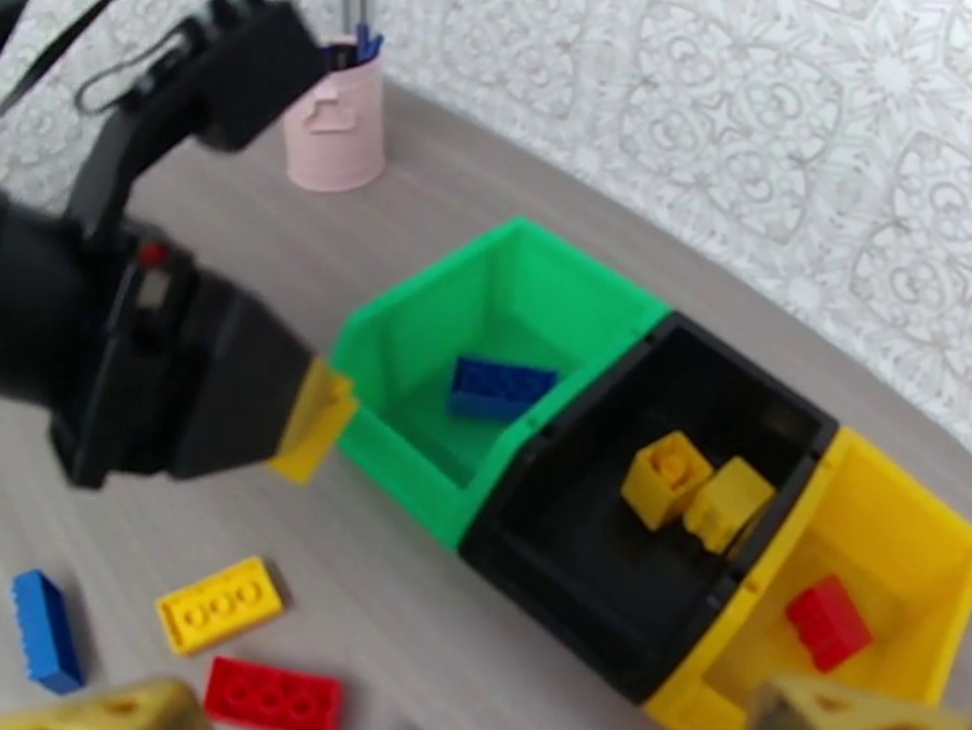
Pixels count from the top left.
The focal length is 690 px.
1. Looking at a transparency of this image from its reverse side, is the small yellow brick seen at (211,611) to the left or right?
right
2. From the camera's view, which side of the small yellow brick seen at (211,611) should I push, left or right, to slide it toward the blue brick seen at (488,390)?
left
